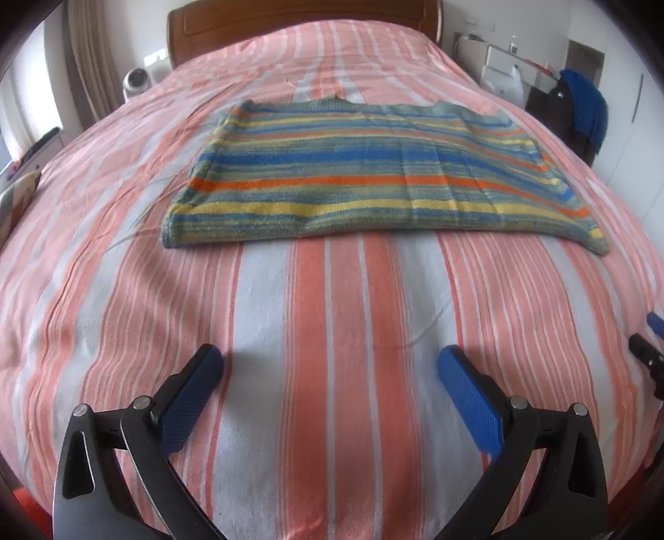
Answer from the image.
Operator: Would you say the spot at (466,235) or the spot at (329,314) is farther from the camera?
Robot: spot at (466,235)
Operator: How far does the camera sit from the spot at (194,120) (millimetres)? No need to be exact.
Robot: 258
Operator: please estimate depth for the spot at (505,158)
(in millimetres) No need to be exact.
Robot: 194
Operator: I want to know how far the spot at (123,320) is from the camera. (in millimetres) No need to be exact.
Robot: 100
